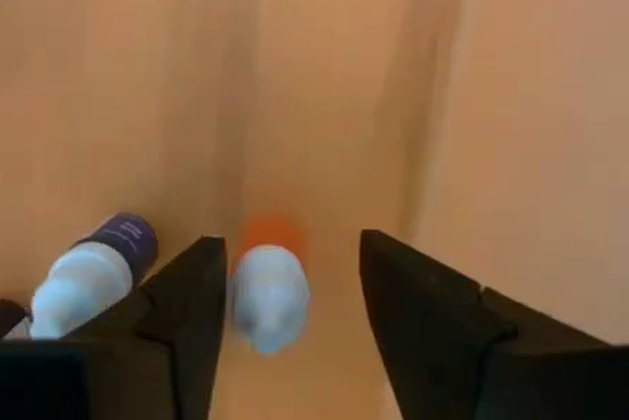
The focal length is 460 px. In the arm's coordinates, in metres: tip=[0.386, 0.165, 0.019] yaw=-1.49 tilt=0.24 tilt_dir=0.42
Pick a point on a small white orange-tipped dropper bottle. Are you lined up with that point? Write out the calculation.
Small white orange-tipped dropper bottle: at (270, 287)
Where the gripper would land: (295, 247)
Offset right in the image ≈ -0.005 m
Offset up in the image ≈ -0.004 m
Image right, in the arm's axes = (cos(yaw), sin(yaw)) = (cos(-1.49), sin(-1.49)) = (0.081, -0.997)
Image up, in the arm's axes = (-sin(yaw), cos(yaw)) = (0.997, 0.081)
Move = offset right × image right + offset up × image up = -0.005 × (0.081, -0.997) + (-0.004) × (0.997, 0.081) = (-0.004, 0.005) m
Goal = tip + move = (0.386, 0.165) + (-0.004, 0.005) = (0.382, 0.170) m
Distance to move = √((-0.004)² + 0.005²) = 0.006 m
Lined up (within 0.02 m)? 0.006 < 0.02, so yes
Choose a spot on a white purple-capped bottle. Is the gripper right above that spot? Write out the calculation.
White purple-capped bottle: at (93, 271)
Where the gripper would land: (295, 247)
Offset right in the image ≈ -0.042 m
Offset up in the image ≈ -0.001 m
Image right, in the arm's axes = (cos(yaw), sin(yaw)) = (cos(-1.49), sin(-1.49)) = (0.081, -0.997)
Image up, in the arm's axes = (-sin(yaw), cos(yaw)) = (0.997, 0.081)
Move = offset right × image right + offset up × image up = -0.042 × (0.081, -0.997) + (-0.001) × (0.997, 0.081) = (-0.004, 0.042) m
Goal = tip + move = (0.386, 0.165) + (-0.004, 0.042) = (0.382, 0.207) m
Distance to move = √((-0.004)² + 0.042²) = 0.042 m
Lined up (within 0.02 m)? 0.042 ≥ 0.02, so no
